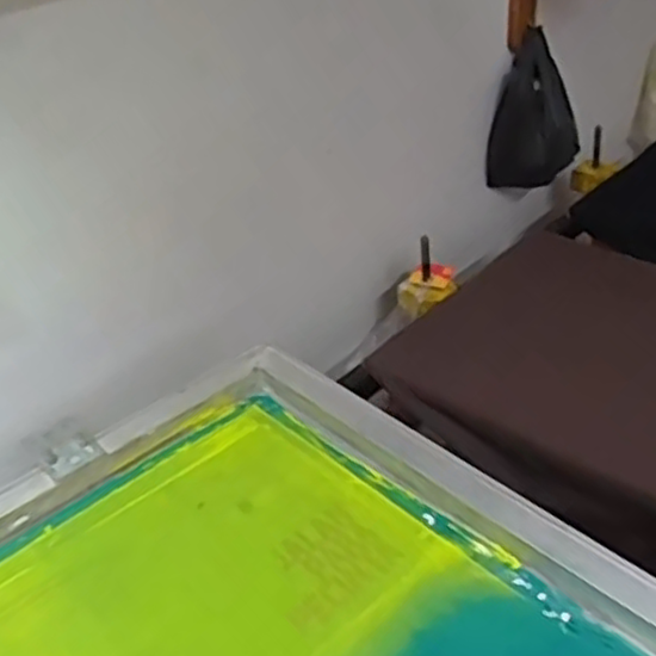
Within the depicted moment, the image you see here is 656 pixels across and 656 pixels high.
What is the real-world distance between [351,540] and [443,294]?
0.539 meters

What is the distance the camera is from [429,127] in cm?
125.2

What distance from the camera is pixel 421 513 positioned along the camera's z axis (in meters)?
0.682

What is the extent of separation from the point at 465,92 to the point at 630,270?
1.197 ft

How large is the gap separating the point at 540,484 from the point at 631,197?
0.876m

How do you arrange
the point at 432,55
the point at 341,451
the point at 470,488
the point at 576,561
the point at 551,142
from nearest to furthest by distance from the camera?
the point at 576,561, the point at 470,488, the point at 341,451, the point at 432,55, the point at 551,142

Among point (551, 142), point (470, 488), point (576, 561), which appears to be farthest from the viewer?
point (551, 142)

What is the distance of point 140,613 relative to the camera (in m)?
0.621

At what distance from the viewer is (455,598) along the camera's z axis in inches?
24.11

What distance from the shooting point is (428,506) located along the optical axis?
683 mm

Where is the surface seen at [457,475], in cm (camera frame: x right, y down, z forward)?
(10.9, 12.4, 68.2)

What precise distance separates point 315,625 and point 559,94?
0.937m

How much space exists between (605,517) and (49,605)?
1.884 ft

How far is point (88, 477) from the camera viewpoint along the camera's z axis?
75.1 centimetres

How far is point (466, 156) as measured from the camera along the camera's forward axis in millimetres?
1327

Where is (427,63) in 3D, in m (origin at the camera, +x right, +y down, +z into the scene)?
(0.145, -0.382, 1.174)

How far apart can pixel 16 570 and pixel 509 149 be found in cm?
97.5

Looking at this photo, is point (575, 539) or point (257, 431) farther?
point (257, 431)

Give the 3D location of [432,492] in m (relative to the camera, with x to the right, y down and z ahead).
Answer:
(0.088, 0.138, 0.685)

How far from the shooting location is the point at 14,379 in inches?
33.92

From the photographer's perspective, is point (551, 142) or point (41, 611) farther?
point (551, 142)

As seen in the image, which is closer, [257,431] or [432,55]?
[257,431]

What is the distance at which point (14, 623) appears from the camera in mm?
637
